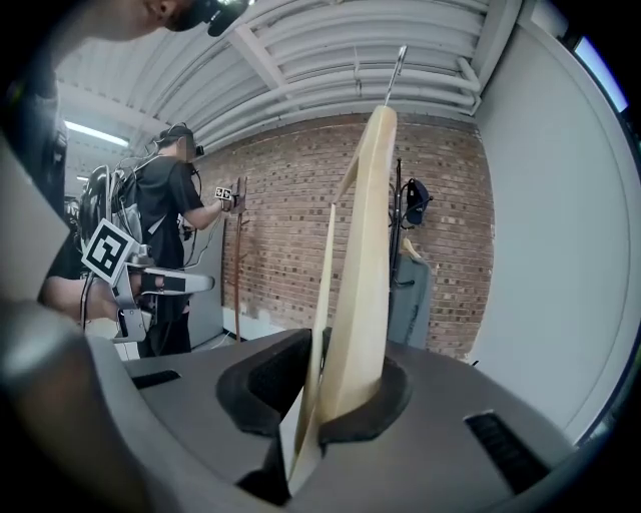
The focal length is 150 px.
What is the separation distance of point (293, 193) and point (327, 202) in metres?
0.342

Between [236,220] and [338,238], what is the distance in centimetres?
117.5

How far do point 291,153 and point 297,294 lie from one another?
1.387m

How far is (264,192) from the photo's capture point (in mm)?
1456

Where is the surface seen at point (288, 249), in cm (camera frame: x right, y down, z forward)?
(-27.7, -3.8, 137.1)

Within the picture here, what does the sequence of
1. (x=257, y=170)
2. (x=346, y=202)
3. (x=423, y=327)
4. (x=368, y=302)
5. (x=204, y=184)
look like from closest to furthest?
(x=368, y=302) < (x=423, y=327) < (x=346, y=202) < (x=257, y=170) < (x=204, y=184)

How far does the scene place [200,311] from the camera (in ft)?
4.325

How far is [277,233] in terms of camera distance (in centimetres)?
140.7

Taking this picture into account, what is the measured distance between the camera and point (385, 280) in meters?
0.066

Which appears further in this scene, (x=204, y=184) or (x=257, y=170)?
(x=204, y=184)

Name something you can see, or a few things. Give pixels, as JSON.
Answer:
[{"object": "hanger", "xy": [362, 262]}]

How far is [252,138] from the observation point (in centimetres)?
153.6

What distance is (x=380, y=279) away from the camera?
65mm

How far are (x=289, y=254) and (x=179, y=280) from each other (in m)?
1.202

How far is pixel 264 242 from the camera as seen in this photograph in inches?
57.33

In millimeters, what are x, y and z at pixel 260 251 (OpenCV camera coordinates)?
(-588, -21, 1471)

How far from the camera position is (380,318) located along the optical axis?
0.200 feet

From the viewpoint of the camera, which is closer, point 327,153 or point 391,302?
point 391,302
